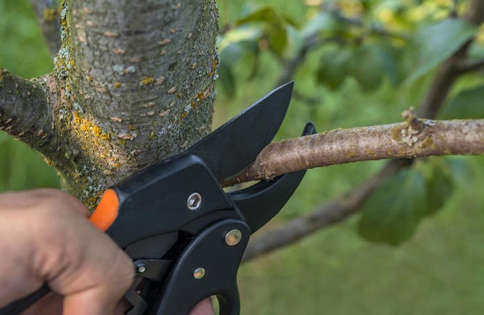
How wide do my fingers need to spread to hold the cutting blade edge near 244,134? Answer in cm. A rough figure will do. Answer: 2 cm or so.
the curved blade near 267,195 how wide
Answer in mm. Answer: 16 mm, roughly.
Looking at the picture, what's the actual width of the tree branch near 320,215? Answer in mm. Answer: 14 mm wide.
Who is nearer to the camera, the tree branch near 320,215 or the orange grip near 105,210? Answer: The orange grip is nearer.
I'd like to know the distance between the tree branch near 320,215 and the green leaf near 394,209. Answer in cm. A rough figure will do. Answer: approx 6 cm
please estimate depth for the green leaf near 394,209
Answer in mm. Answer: The camera is 534 mm from the green leaf near 394,209.
